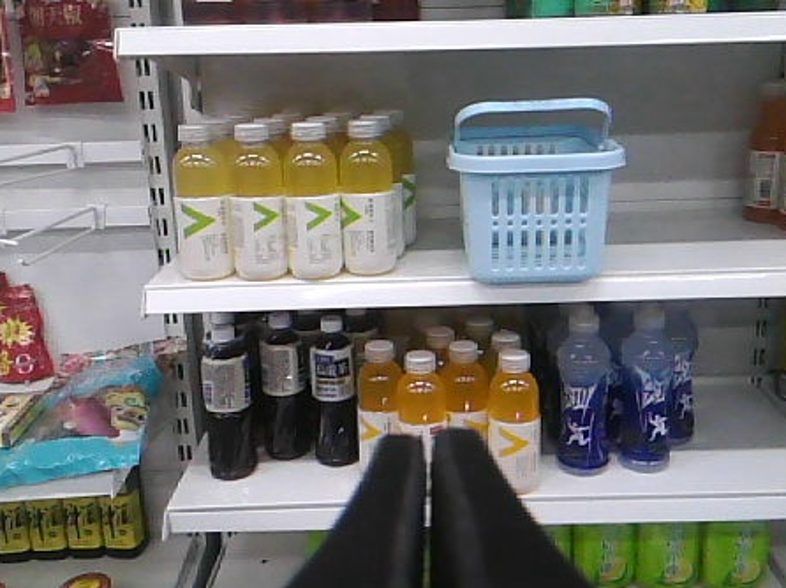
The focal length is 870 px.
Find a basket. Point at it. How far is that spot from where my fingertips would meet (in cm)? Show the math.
Where the fingertips would meet: at (425, 490), depth ≈ 12.0 cm
Basket: at (533, 192), depth ≈ 96.0 cm
Ahead = object depth − fingertip depth = 96.0 − 12.0 = 84.0 cm
Right of the fingertips ≈ 12.1 cm
Down from the fingertips ≈ -11.9 cm
Distance = √(ahead² + right² + down²) = √(84.0² + 12.1² + (-11.9)²) = 85.7 cm
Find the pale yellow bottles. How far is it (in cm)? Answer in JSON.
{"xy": [295, 198], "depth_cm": 100.5}
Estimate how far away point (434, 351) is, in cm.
117.0
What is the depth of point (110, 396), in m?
1.200
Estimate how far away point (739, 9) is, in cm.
121.5
